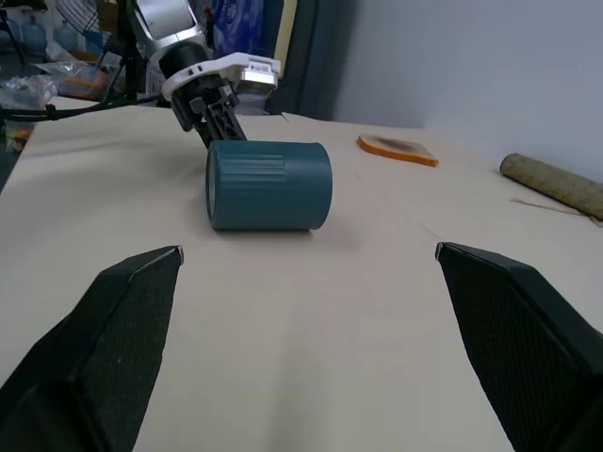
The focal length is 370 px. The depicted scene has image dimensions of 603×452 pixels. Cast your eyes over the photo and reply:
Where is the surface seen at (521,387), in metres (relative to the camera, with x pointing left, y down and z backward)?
(-0.041, 0.030, -0.067)

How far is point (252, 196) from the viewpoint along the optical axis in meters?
0.285

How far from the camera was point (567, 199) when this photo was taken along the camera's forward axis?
0.602 meters

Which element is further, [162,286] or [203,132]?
[203,132]

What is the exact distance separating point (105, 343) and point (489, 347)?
74 mm

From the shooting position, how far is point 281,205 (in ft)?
0.959

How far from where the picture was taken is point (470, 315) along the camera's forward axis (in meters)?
0.085

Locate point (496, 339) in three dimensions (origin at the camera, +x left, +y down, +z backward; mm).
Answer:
(-41, 23, -74)

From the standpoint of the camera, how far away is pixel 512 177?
0.684 m

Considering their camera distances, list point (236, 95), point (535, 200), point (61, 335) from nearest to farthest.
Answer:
point (61, 335) → point (236, 95) → point (535, 200)

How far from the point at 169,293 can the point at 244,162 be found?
0.672 ft

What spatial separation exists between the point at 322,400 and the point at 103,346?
0.502 ft

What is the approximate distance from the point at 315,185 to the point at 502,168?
1.818ft

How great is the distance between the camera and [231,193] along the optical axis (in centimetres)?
28.1

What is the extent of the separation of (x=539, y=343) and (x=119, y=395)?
7.3cm

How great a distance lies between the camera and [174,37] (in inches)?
13.34

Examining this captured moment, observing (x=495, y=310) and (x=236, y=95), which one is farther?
(x=236, y=95)

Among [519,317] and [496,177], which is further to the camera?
[496,177]

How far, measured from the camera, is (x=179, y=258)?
0.101m

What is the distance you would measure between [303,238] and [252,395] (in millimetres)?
167

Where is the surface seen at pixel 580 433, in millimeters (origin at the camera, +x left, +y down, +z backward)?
(-44, 32, -56)

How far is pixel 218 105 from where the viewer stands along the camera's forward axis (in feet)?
1.129

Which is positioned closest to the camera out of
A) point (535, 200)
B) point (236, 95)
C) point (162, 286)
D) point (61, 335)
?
point (61, 335)
